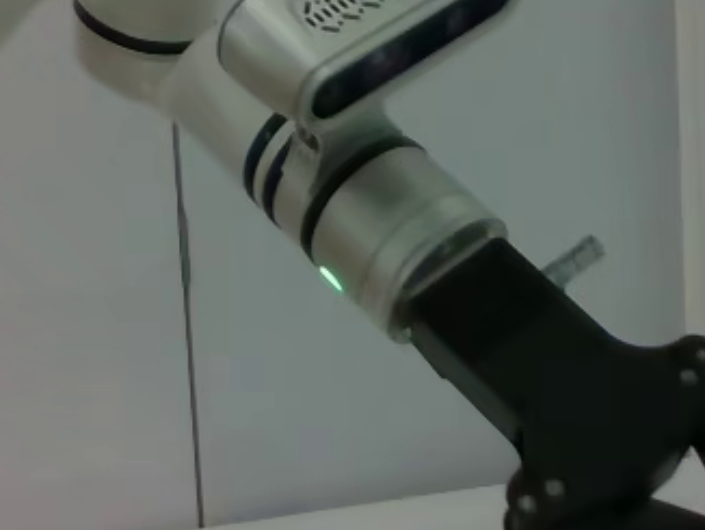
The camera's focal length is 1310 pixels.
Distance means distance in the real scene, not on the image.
Could you work out the distance between the point at (295, 182) and the point at (578, 104)?
Answer: 48.5 centimeters
What's the camera's distance to the point at (433, 513)?
Answer: 85.0 centimeters
distance the point at (325, 349) and the point at (433, 513)
Answer: 12.8 centimeters
